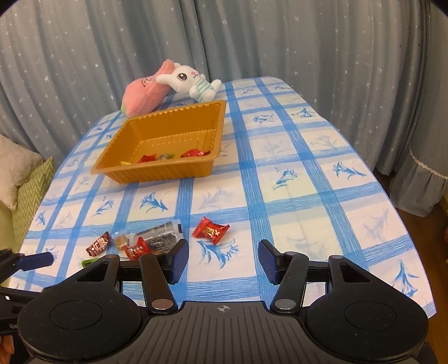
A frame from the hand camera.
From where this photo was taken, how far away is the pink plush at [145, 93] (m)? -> About 0.584 m.
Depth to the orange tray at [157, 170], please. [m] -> Somewhere near 0.372 m.
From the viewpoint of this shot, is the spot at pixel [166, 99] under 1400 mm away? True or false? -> true
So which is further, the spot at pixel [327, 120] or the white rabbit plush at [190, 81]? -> The spot at pixel [327, 120] is farther.
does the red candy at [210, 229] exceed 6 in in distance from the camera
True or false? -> true
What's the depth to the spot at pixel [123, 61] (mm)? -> Approximately 692 mm.
